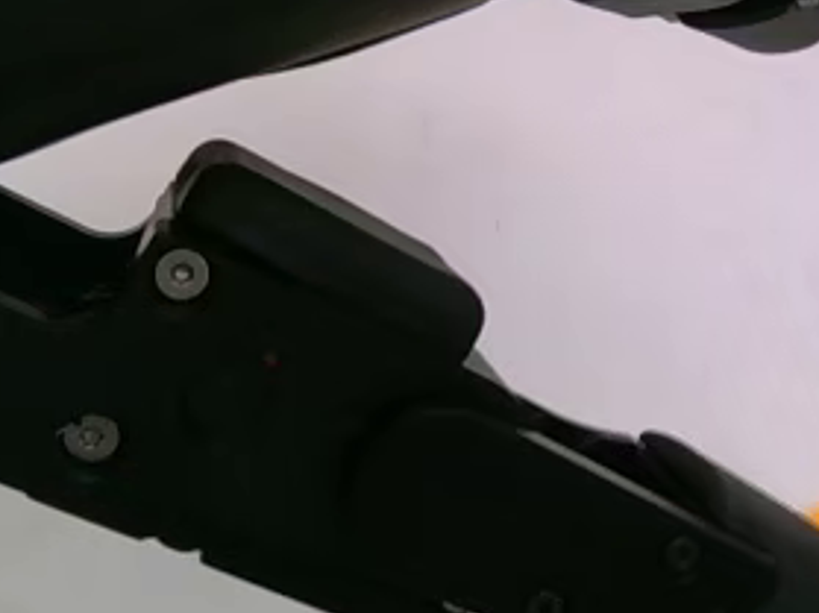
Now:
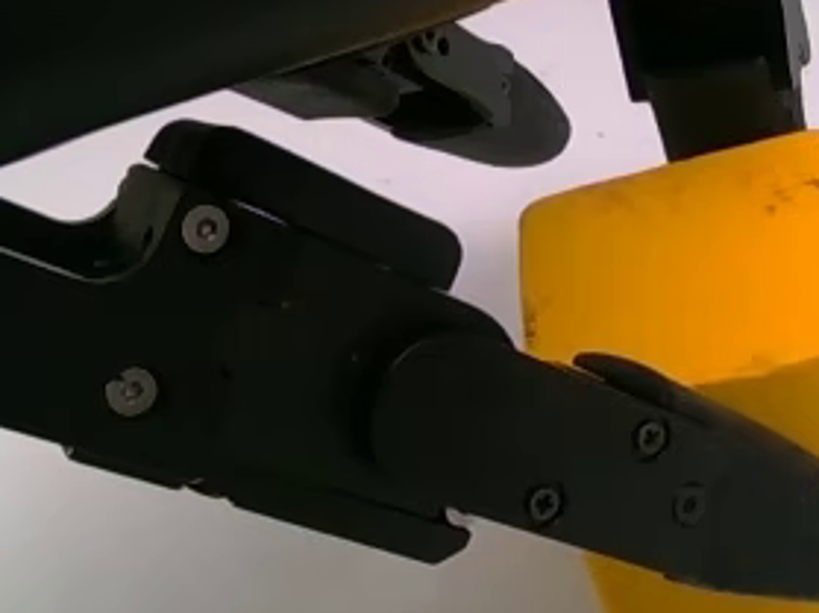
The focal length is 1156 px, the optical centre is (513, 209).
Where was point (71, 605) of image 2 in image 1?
out of view
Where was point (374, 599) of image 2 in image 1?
out of view
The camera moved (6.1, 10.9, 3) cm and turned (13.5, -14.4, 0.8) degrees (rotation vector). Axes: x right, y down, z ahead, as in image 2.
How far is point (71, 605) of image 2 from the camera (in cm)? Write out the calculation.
Match in image 1: out of view, so can't triangulate
Depth ≈ 19.5 cm
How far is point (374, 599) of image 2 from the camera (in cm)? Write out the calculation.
Match in image 1: out of view, so can't triangulate
Depth ≈ 17.9 cm
